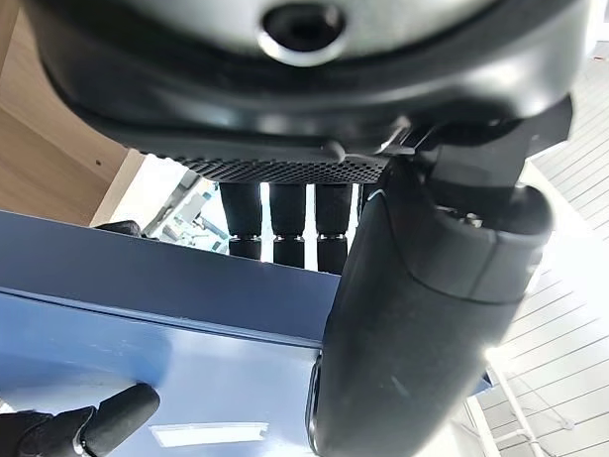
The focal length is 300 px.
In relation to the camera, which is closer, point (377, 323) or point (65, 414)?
point (377, 323)

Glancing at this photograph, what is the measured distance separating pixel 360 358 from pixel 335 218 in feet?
0.254

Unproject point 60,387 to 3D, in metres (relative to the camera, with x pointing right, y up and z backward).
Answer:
(-0.129, -0.084, -0.159)

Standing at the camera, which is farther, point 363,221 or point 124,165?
point 124,165

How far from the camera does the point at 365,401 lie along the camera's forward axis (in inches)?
2.87

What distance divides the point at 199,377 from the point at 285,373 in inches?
1.63

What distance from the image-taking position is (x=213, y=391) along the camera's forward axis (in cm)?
14.0

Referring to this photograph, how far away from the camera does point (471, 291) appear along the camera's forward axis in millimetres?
50

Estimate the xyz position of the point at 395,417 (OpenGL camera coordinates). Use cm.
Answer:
(2.3, -4.8, -7.3)

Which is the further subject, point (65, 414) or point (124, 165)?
point (124, 165)

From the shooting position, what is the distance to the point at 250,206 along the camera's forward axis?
0.139m

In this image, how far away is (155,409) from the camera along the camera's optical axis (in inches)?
5.61

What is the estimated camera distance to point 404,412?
71 millimetres

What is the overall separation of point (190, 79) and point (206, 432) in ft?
0.652

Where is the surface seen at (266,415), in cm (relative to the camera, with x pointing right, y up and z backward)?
(-1.9, -9.7, -15.2)

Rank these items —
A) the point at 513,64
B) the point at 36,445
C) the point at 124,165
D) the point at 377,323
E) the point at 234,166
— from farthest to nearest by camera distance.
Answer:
the point at 124,165, the point at 36,445, the point at 234,166, the point at 377,323, the point at 513,64

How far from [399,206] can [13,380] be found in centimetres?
21.5

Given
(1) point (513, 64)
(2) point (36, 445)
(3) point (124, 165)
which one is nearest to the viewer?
(1) point (513, 64)

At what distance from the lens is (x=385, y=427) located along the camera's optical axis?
2.97 inches

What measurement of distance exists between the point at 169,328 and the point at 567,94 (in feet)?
0.403

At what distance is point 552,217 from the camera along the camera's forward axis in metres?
0.052

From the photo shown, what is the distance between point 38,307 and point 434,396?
0.126 meters

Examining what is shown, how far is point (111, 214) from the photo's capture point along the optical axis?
1.193ft
